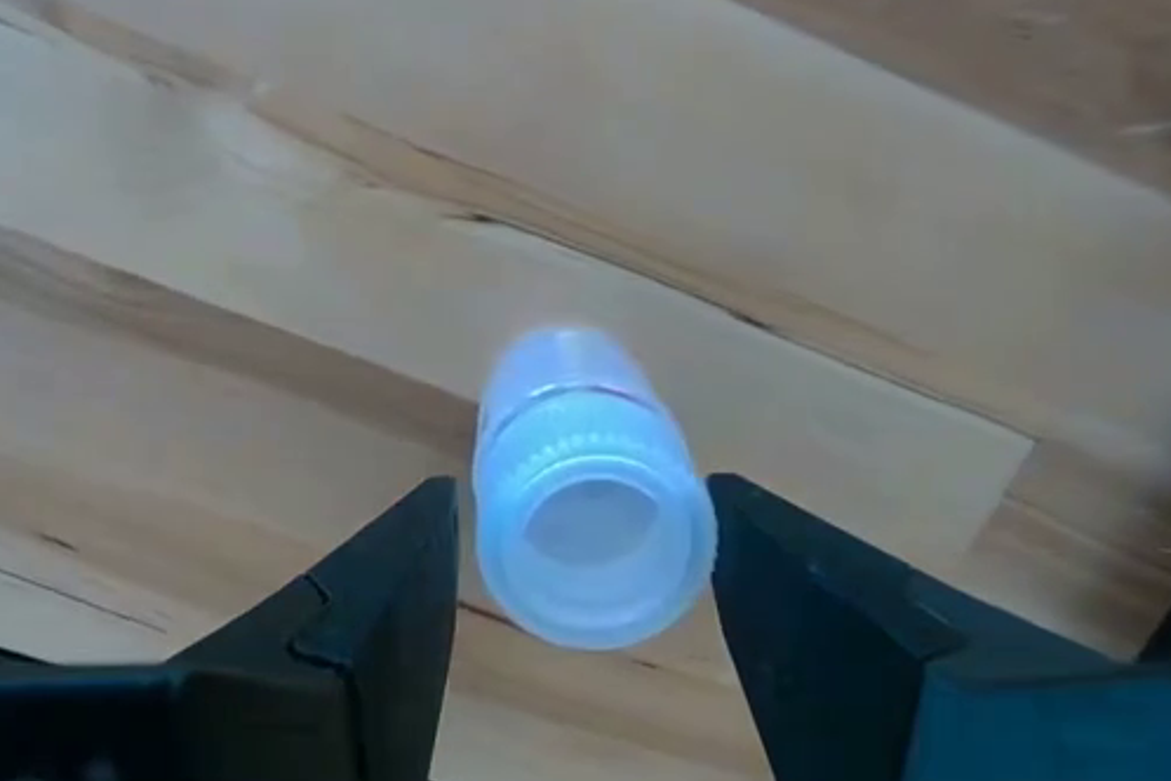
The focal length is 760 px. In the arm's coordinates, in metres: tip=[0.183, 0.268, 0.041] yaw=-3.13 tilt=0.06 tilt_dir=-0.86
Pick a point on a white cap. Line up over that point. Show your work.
White cap: at (596, 514)
Where the gripper would land: (593, 502)
Error right in the image: about 0.000 m
Error up in the image: about 0.005 m
Image right, in the arm's axes = (cos(yaw), sin(yaw)) = (cos(-3.13), sin(-3.13)) = (-1.000, -0.012)
Image up, in the arm's axes = (-sin(yaw), cos(yaw)) = (0.012, -1.000)
Move = error right * image right + error up * image up = 0.000 * (-1.000, -0.012) + 0.005 * (0.012, -1.000) = (0.000, -0.005) m
Goal = tip + move = (0.183, 0.268) + (0.000, -0.005) = (0.183, 0.263) m
Length of the move = sqrt(0.000^2 + (-0.005)^2) = 0.005 m
Lined up before moving (within 0.02 m)? 0.005 < 0.02, so yes
